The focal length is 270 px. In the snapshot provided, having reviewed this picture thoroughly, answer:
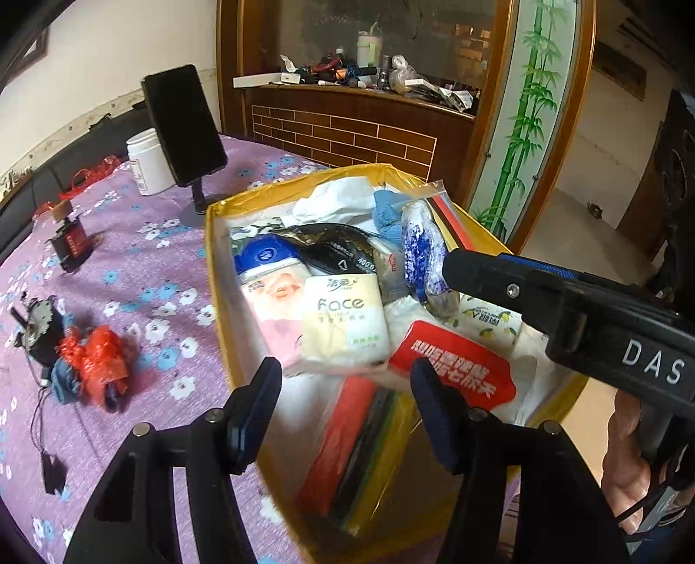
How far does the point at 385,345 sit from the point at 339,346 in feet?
0.08

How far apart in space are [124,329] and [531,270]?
0.29 meters

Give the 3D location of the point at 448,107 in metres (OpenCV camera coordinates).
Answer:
(0.322, -0.583, 0.649)

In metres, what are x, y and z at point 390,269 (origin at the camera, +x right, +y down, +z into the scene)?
(0.030, -0.016, 0.183)

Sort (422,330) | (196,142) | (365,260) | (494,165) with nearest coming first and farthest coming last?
(422,330)
(365,260)
(196,142)
(494,165)

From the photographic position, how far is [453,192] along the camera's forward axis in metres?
0.83

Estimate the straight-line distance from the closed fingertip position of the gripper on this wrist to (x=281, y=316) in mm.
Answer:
63

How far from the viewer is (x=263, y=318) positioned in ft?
0.57

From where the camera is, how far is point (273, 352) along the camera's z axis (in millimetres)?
164

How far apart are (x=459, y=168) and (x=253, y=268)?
811mm

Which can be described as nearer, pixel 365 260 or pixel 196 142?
pixel 365 260

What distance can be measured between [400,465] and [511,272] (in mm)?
109

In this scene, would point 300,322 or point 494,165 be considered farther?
point 494,165

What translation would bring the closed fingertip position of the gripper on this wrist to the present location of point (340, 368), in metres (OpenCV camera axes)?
(-0.003, 0.006, 0.010)

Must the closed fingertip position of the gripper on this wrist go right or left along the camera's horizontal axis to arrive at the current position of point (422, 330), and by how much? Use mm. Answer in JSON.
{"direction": "right", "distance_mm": 48}

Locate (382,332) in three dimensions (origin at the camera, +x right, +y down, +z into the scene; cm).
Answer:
(2.1, 2.3, 15.1)

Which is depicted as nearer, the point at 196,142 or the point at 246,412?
the point at 246,412

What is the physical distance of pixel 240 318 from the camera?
0.20m

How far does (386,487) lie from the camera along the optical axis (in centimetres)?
10.6

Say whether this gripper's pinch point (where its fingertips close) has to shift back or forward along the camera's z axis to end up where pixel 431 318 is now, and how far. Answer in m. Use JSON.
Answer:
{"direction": "forward", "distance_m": 0.037}

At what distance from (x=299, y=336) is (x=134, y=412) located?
0.481ft

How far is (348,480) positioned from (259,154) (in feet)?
1.55

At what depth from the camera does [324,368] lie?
0.14 meters

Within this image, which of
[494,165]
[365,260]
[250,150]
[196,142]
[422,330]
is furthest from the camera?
[494,165]

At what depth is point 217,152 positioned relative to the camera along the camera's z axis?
0.891ft

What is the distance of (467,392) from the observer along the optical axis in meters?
0.12

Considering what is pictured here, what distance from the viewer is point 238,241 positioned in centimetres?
22.7
